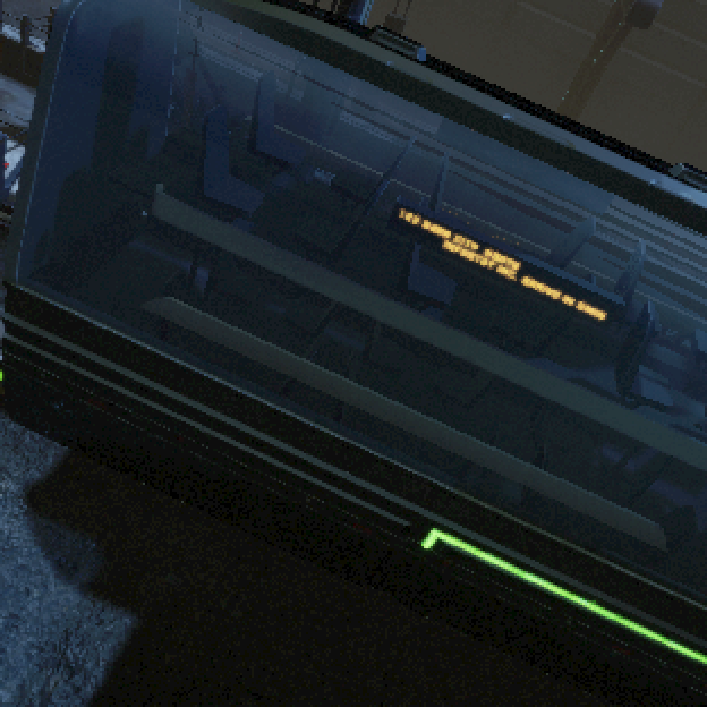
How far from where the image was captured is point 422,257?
7476mm

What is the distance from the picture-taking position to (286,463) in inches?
285

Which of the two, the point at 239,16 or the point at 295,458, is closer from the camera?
the point at 239,16

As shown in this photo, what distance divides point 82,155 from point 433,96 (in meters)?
3.38

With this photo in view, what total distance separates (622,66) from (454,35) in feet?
16.2

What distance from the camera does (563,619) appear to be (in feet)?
24.3

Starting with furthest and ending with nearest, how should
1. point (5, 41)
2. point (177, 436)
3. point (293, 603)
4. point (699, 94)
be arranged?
point (699, 94) > point (5, 41) > point (293, 603) > point (177, 436)

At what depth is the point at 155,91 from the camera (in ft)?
25.1

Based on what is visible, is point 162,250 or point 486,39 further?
point 486,39

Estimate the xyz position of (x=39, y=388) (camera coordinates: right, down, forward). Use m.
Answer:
(-3.26, 0.34, 7.62)

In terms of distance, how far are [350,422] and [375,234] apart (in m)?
1.96

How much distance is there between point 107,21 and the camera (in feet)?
20.0

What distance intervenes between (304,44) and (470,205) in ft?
36.1

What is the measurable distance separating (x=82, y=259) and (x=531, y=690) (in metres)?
7.50

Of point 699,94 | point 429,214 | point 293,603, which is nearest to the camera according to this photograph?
point 429,214

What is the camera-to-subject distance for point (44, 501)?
29.1ft

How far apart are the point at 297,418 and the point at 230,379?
73cm

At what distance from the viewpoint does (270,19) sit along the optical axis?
5827 mm

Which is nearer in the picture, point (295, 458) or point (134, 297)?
point (295, 458)

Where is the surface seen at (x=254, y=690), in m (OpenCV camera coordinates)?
(-1.06, 3.62, 8.11)

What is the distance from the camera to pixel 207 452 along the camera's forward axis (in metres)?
7.43

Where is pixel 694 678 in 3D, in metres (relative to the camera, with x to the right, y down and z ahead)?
(3.38, 3.20, 7.36)

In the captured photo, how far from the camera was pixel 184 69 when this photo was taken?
16626mm
